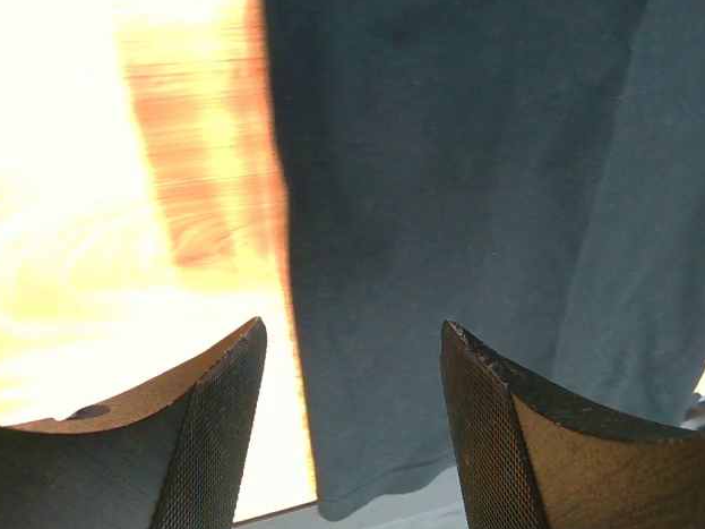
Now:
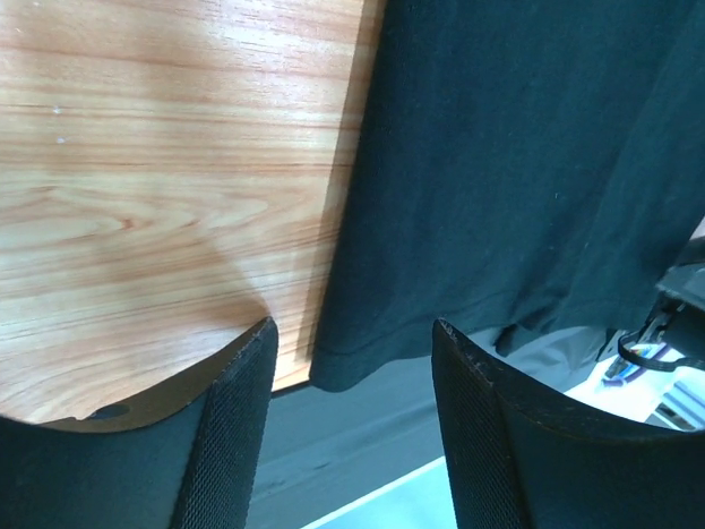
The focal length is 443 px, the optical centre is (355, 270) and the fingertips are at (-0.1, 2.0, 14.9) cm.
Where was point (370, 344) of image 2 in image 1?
[353, 492]
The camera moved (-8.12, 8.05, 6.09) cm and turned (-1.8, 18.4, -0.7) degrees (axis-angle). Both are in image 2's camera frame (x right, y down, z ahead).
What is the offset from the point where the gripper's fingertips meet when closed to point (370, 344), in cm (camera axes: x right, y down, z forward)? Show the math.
Same point in image 1: (353, 492)
Lens distortion: small
Without the rotation = (353, 492) rotated by (1.8, -18.4, 0.7) degrees = (204, 486)
Disparity in x = 204 − 370 = -166 px
Pixels from centre = 204 − 355 = -151 px
Depth = (focal length × move right − pixels from centre × move ahead) / disparity = (443 × (-8.12) − (-151) × 6.09) / (-166) = (-3597.16 − (-919.59)) / (-166) = -2677.57 / (-166) = 16.1 cm
Right of the camera = (x − centre x) × depth / focal length = (370 − 355) × 16.1 / 443 = 0.5 cm
Down from the camera = (y − centre y) × depth / focal length = (344 − 270) × 16.1 / 443 = 2.7 cm
Offset = (right, down, depth) − fingertips = (0.5, 2.7, 16.1) − (-0.1, 2.0, 14.9) = (0.6, 0.7, 1.2) cm
Between the fingers? maybe
